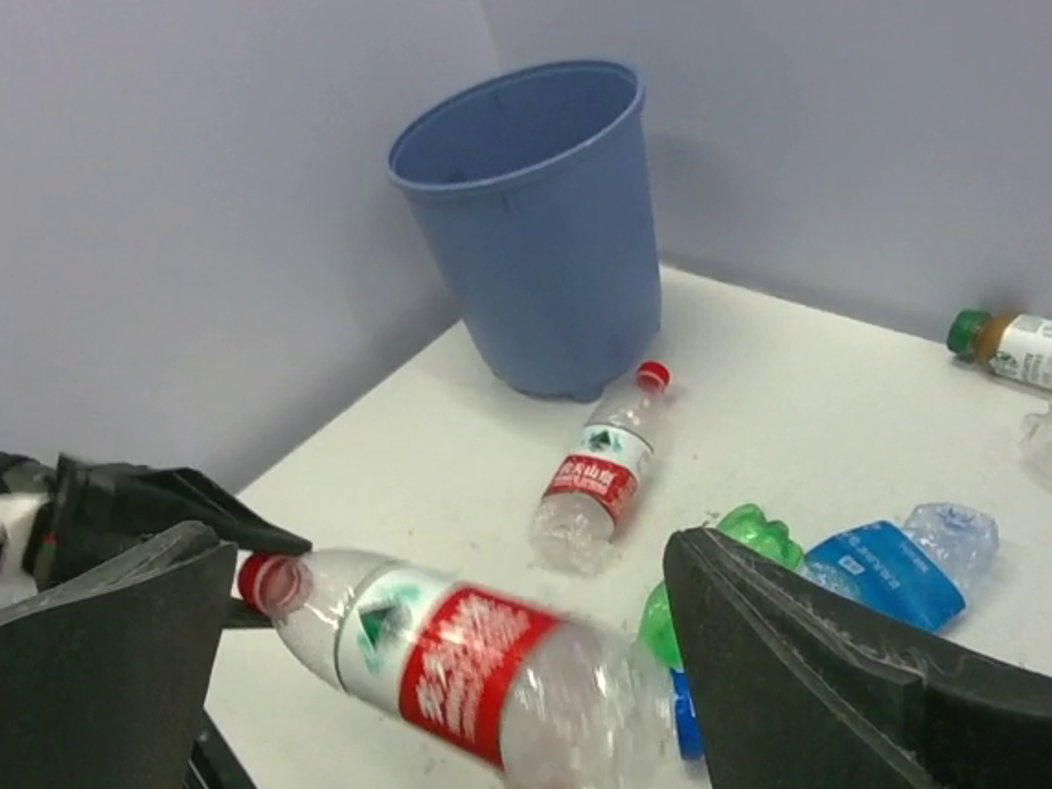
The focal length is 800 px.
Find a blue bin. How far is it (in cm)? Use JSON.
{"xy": [508, 129], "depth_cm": 82.3}
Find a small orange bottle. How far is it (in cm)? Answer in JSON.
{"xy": [1038, 350], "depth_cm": 63.8}
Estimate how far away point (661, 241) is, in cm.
94.8
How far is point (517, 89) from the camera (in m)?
0.800
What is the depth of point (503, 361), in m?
0.829
